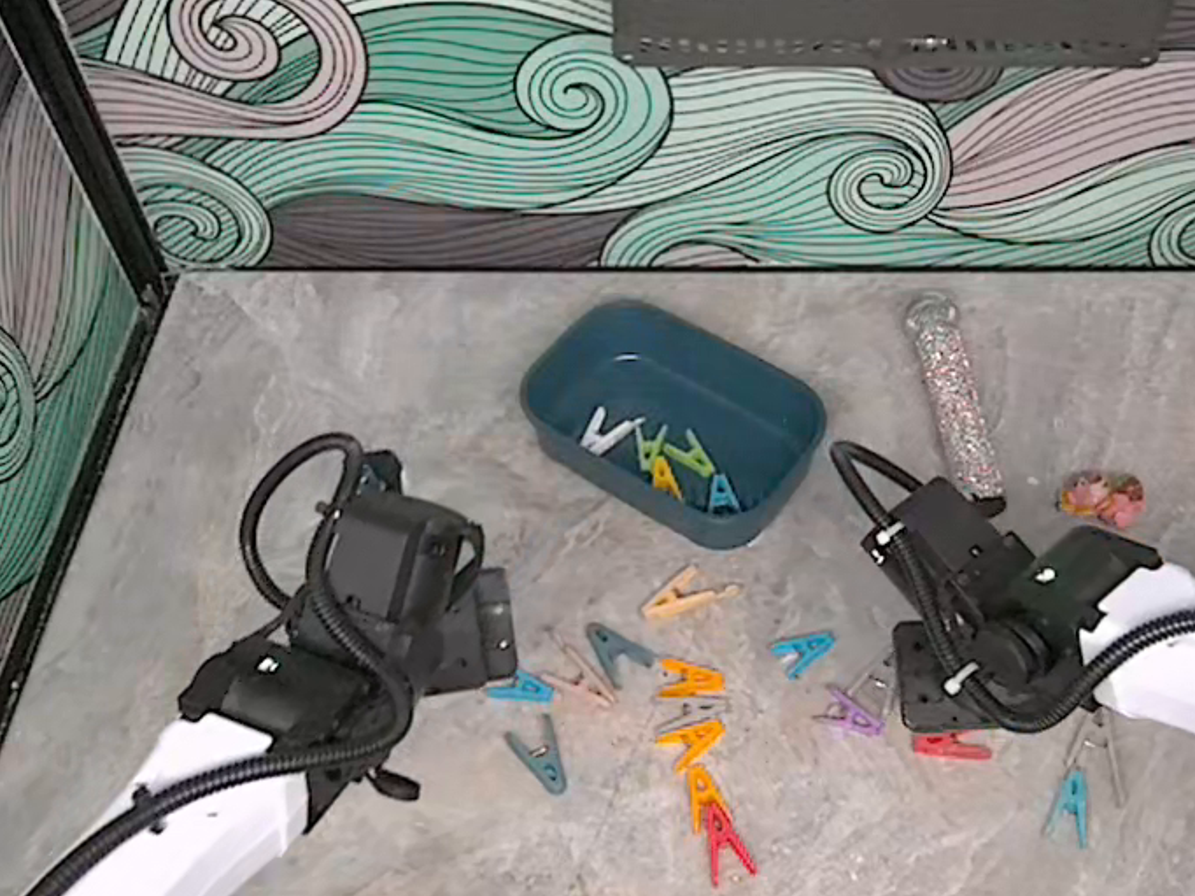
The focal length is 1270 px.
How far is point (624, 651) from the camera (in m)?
0.98
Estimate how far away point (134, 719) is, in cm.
94.7
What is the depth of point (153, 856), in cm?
50.0
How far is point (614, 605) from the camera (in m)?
1.00
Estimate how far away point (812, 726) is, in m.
0.94
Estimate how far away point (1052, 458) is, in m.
1.10
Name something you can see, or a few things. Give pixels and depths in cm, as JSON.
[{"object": "dark teal clothespin", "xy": [608, 647], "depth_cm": 96.8}, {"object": "red clothespin", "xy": [722, 833], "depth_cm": 87.9}, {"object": "orange clothespin", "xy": [691, 742], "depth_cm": 92.4}, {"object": "pink strawberry bear toy", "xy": [1118, 497], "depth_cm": 102.5}, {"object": "beige pink clothespin", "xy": [587, 682], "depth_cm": 94.7}]
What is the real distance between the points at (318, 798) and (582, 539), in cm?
47.8
